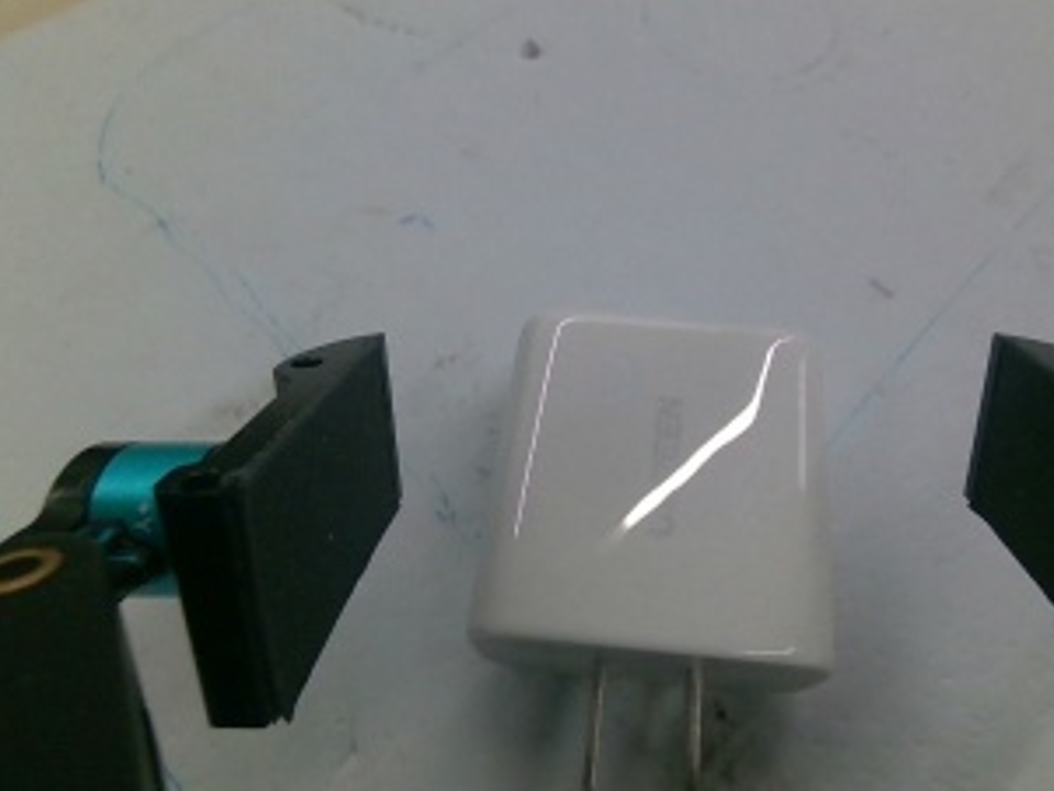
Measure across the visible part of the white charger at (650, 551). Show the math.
True size ≈ 4.3 cm
Endpoints: (491, 551), (824, 551)
Size in pixels = 824 - 491 = 333 px
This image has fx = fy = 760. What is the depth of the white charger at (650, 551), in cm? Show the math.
Depth = focal length * true size / size in pixels = 760 * 4.3 / 333 = 9.8 cm
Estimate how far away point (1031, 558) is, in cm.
9.1
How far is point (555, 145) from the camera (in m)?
0.169
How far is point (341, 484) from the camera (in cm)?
8.9
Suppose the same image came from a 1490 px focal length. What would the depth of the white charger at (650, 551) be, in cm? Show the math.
Depth = focal length * true size / size in pixels = 1490 * 4.3 / 333 = 19.2 cm
